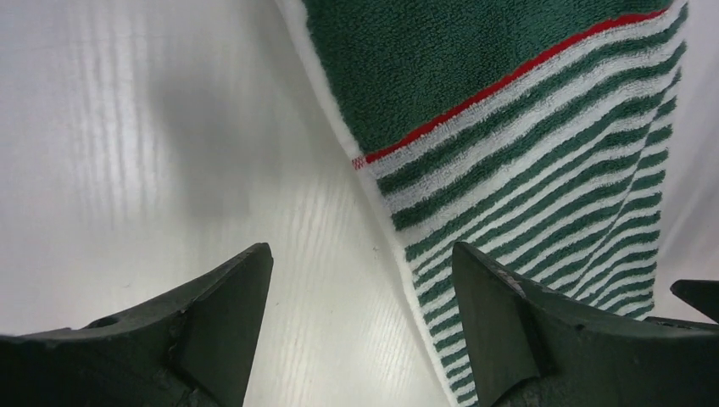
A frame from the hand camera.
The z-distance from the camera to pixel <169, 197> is 149 mm.
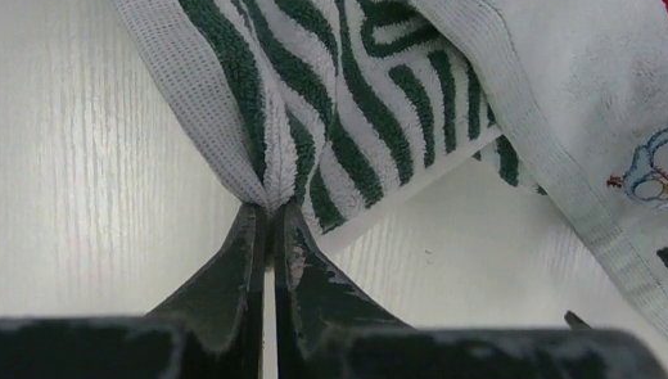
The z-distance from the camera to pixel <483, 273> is 295 mm.
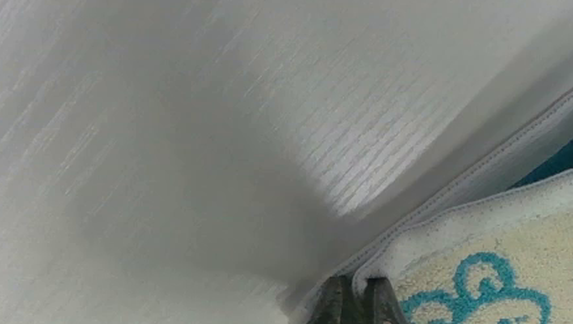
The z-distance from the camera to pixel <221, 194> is 125 mm.
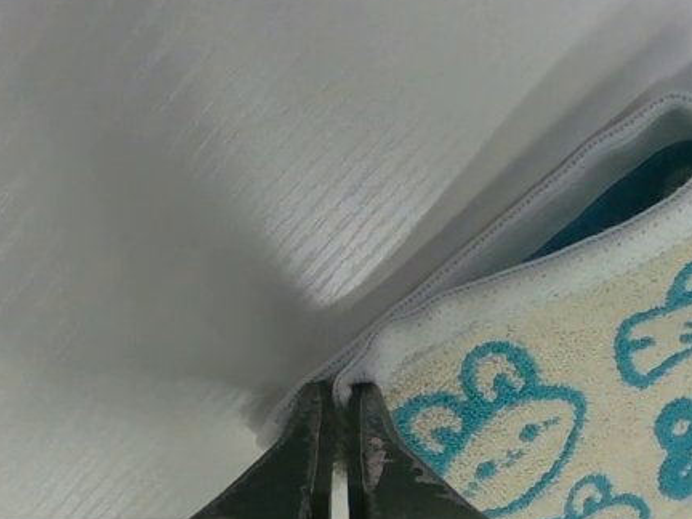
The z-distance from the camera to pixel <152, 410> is 134 mm.
